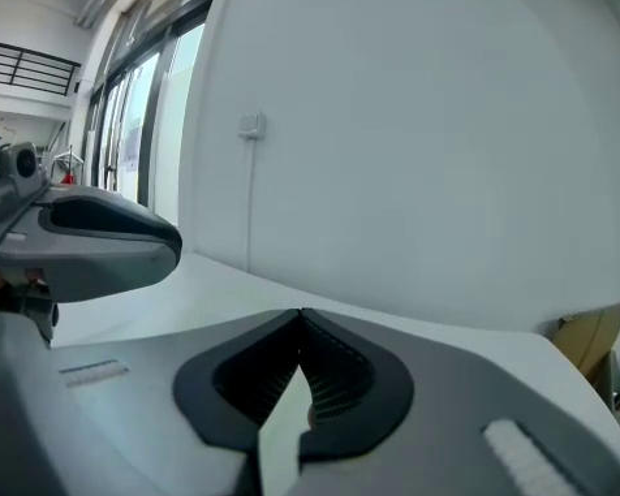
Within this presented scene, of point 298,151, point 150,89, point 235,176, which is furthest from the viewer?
point 150,89

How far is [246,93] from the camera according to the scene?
21.33 inches

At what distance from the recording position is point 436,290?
506 mm

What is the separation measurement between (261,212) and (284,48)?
59.0cm

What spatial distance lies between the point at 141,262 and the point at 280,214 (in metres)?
0.52

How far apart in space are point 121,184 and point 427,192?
8.313ft

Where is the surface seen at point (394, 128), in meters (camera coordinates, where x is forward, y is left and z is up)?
(0.444, -0.231, 0.313)

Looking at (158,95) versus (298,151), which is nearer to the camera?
(298,151)

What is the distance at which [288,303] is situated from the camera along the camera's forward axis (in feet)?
1.60

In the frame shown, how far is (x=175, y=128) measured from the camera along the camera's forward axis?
110.7cm

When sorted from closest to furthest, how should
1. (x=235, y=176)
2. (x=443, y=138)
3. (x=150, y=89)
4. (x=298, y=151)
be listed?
(x=443, y=138)
(x=298, y=151)
(x=235, y=176)
(x=150, y=89)

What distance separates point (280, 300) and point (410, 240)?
37.4 centimetres

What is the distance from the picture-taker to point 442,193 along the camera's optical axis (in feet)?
1.47

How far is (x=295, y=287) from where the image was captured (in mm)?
637

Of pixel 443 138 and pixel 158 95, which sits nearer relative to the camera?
pixel 443 138

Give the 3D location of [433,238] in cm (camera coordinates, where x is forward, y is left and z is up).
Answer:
(48.1, -32.7, 1.5)

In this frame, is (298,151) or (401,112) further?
(298,151)

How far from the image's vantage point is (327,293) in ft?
1.99

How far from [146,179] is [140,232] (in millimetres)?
1801

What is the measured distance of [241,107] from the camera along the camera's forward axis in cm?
56.1

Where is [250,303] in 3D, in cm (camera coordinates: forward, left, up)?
(47.0, 14.2, -13.9)

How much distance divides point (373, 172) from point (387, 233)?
0.557ft

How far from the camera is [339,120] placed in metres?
0.48
